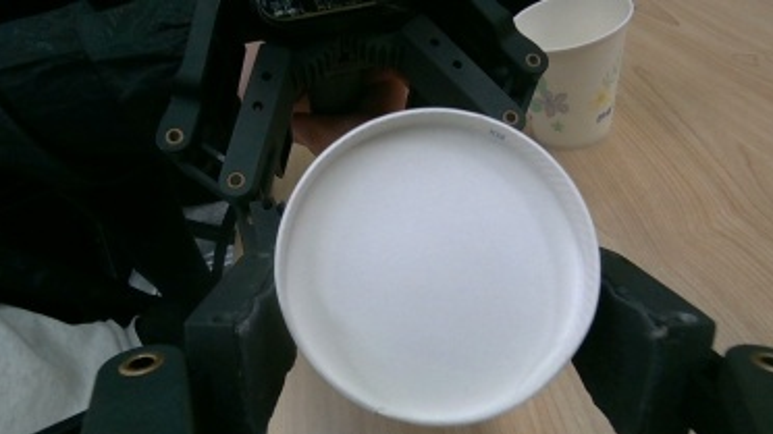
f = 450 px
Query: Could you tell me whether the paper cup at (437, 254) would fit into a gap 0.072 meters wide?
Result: yes
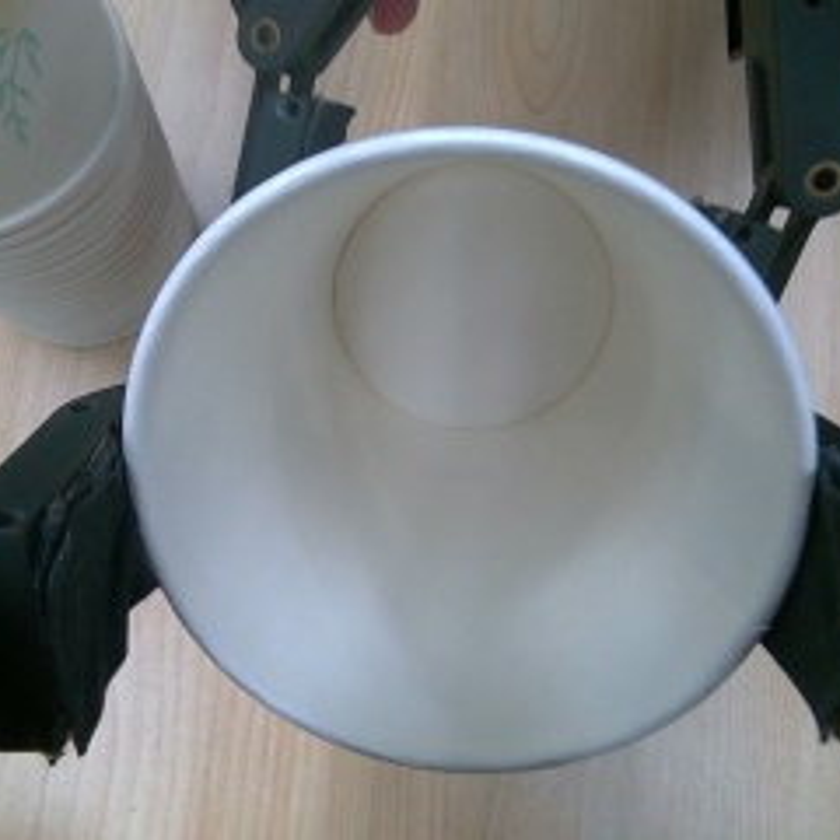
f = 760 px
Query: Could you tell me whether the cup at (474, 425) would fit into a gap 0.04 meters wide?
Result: no
